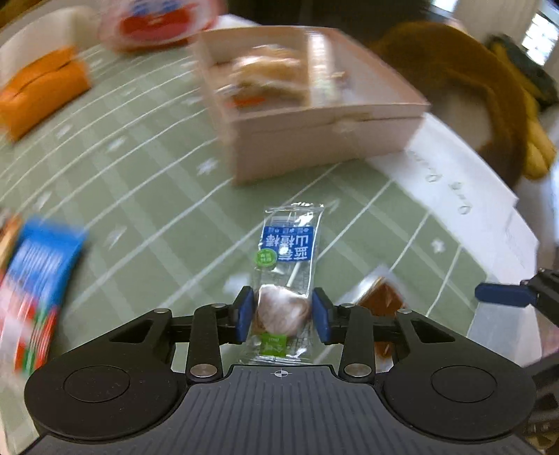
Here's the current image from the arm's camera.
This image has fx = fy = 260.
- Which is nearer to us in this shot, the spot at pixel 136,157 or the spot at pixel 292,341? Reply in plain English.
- The spot at pixel 292,341 is closer to the camera.
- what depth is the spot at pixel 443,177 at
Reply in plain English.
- 254 mm from the camera.
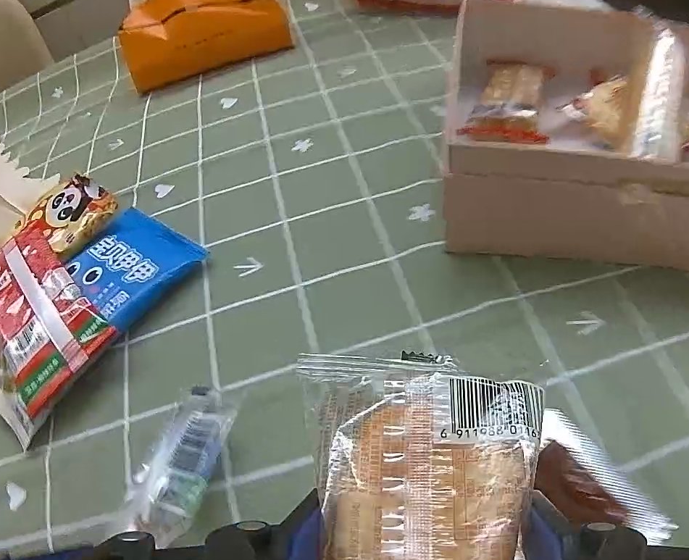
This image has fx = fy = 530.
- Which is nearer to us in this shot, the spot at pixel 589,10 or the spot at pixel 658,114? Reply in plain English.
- The spot at pixel 658,114 is closer to the camera.
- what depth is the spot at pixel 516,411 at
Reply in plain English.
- 124 mm from the camera.
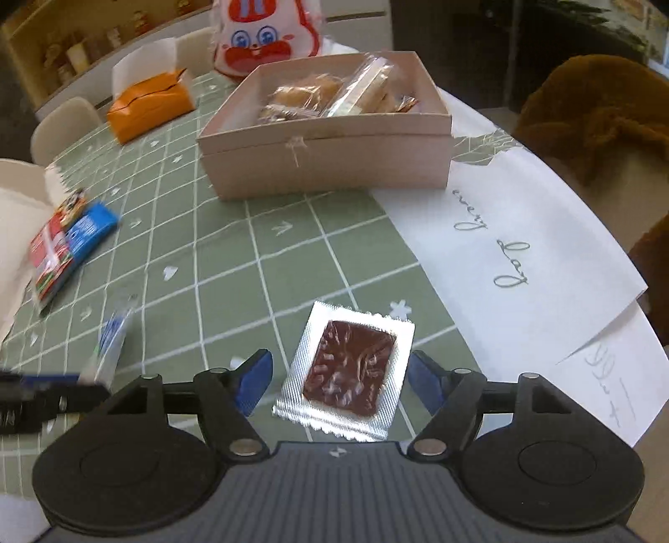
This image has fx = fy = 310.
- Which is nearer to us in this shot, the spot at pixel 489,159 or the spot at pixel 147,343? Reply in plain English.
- The spot at pixel 147,343 is closer to the camera.
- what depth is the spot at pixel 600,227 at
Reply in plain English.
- 187 mm from the camera.
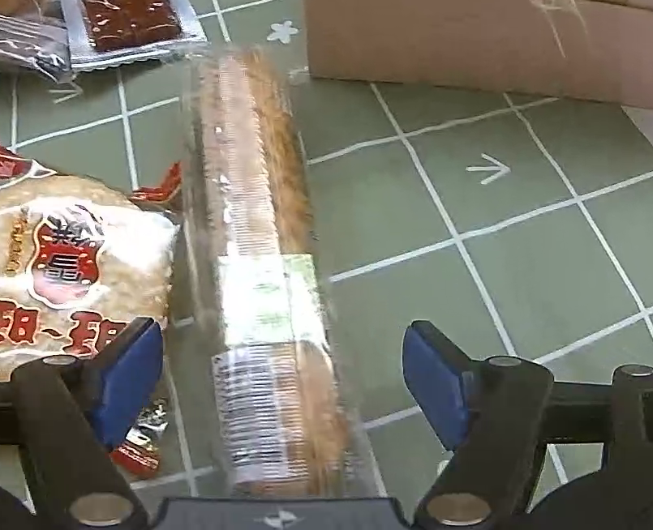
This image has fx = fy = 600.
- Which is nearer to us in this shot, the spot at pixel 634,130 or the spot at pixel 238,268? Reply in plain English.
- The spot at pixel 238,268 is closer to the camera.
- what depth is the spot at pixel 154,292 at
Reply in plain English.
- 177 mm from the camera.
